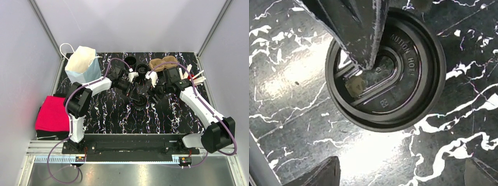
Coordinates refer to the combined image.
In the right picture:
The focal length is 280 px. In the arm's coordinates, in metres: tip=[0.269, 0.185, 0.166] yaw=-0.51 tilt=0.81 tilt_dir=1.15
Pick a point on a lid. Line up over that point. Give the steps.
Lid: pixel (385, 70)
Going straight down, the gripper lands at: (417, 136)
Offset right in the image ≈ -0.016 m
Offset up in the image ≈ 0.056 m
Image right, in the arm's axes = (cos(yaw), sin(yaw)) = (cos(-0.51), sin(-0.51)) = (0.873, -0.488)
Image up, in the arm's axes = (-sin(yaw), cos(yaw)) = (0.488, 0.873)
Move = offset right × image right + offset up × image up = -0.016 × (0.873, -0.488) + 0.056 × (0.488, 0.873) = (0.013, 0.057) m
Target = tip + move = (0.269, 0.185) + (0.013, 0.057) = (0.282, 0.242) m
Length of the move = √(0.013² + 0.057²) = 0.058 m
Lined up before moving (within 0.02 m)? 0.058 ≥ 0.02, so no
